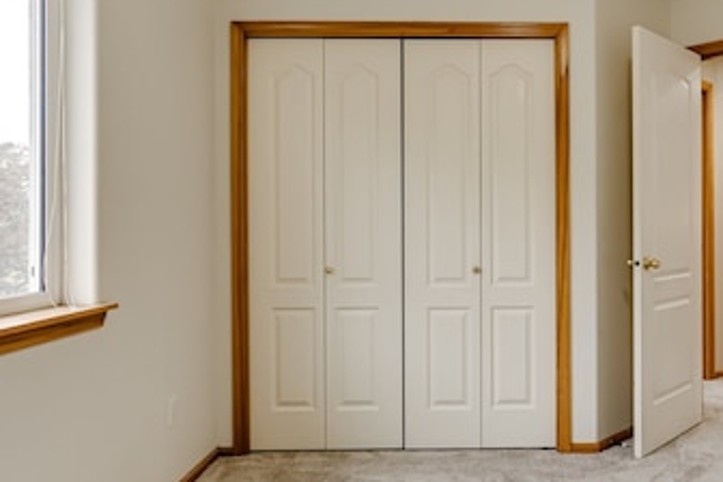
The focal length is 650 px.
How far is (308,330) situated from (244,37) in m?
1.45

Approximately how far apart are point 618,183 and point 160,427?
7.65 ft

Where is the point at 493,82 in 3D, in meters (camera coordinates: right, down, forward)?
(0.66, -0.78, 3.13)

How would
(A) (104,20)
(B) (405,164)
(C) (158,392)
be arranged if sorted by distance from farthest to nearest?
(B) (405,164) → (C) (158,392) → (A) (104,20)

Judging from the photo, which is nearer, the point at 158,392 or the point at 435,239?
the point at 158,392

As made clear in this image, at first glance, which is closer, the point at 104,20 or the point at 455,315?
the point at 104,20

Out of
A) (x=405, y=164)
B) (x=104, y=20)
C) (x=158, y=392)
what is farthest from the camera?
(x=405, y=164)

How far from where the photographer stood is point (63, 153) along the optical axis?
2.19 m

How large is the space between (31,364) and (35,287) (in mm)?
293

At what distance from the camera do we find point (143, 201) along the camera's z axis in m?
2.55

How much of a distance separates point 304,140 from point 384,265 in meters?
0.72

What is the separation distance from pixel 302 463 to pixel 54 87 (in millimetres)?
1893

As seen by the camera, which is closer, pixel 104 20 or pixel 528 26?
pixel 104 20

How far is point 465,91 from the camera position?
3.14m

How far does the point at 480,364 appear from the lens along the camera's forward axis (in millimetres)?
3189

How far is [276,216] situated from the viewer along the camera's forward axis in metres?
3.29

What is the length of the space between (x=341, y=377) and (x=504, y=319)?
0.85 meters

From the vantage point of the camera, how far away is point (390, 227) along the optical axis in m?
3.21

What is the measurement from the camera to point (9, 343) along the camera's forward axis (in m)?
1.82

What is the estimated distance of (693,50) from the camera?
337 centimetres

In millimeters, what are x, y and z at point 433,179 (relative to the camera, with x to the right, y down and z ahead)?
(363, -302, 3180)

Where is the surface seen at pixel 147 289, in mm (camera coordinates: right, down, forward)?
(-774, 176, 2598)

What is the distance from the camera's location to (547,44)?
10.1 ft
